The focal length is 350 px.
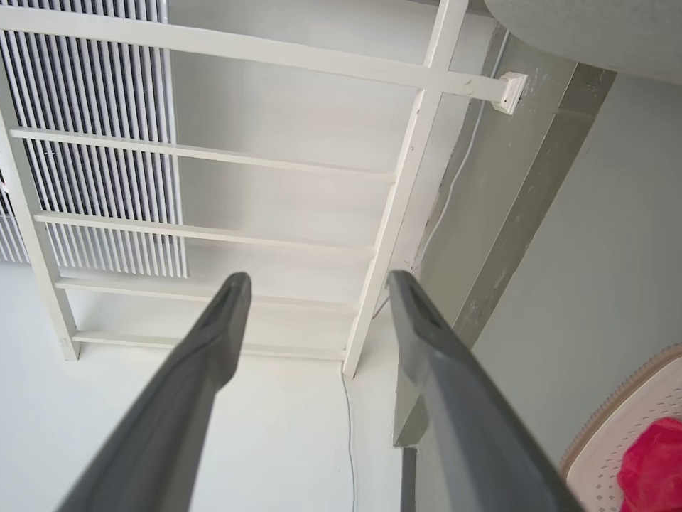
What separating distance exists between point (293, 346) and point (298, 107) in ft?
2.164

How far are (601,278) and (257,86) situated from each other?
0.804m

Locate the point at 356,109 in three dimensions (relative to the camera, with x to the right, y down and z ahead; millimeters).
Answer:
(39, -376, 893)

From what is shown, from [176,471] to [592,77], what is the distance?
2.298 ft

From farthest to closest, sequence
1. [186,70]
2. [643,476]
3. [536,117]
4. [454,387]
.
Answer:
[186,70]
[536,117]
[643,476]
[454,387]

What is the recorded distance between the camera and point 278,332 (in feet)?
3.411

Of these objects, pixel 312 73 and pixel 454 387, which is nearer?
pixel 454 387

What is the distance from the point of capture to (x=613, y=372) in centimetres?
50.8

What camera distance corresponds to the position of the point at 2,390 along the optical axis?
0.859 metres

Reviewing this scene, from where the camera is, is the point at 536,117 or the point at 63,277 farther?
the point at 63,277

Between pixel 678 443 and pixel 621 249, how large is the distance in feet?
0.854

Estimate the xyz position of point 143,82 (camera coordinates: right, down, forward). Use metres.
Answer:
(-0.398, -0.351, 0.658)

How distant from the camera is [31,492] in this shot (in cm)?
81.5

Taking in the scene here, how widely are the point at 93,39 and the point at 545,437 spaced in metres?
1.092

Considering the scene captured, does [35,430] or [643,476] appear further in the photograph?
[35,430]

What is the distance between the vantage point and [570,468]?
0.396 m

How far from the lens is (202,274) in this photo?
102.6cm

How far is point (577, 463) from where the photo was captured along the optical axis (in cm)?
39.5

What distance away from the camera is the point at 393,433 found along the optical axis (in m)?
1.070

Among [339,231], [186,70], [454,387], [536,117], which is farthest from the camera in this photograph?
[339,231]

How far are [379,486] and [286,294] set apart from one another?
0.630 metres

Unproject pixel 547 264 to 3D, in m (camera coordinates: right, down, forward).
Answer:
(0.367, 0.016, 0.650)

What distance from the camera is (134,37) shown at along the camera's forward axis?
56.3 centimetres
